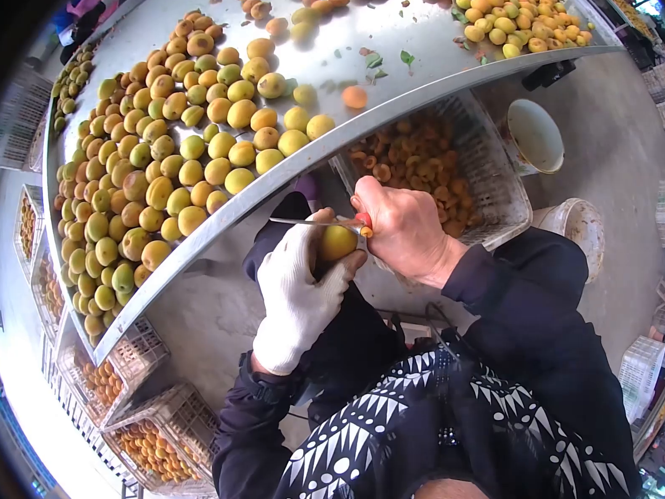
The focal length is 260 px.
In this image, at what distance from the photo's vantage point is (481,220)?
661mm

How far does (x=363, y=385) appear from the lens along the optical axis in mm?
390

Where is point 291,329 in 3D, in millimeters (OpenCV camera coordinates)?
(-38, 72, 225)

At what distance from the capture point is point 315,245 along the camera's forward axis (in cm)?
22.3

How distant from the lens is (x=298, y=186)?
0.72 m

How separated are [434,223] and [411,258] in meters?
0.04

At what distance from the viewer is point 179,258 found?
11.62 inches

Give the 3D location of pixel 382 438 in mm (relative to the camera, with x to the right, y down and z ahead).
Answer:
(39, 166, 181)

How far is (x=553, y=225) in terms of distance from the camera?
1.657 ft

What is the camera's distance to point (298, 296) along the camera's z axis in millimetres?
210

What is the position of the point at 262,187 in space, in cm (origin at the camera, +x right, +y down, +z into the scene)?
(-8.2, -7.2, 29.0)

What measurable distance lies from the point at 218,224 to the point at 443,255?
0.26 m

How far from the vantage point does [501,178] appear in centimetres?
50.2

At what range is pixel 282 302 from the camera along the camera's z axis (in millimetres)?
213

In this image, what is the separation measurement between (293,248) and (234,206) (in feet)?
0.41

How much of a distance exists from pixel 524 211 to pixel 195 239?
0.63 metres

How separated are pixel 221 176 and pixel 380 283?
1.792 ft

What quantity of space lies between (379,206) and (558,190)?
87.4cm
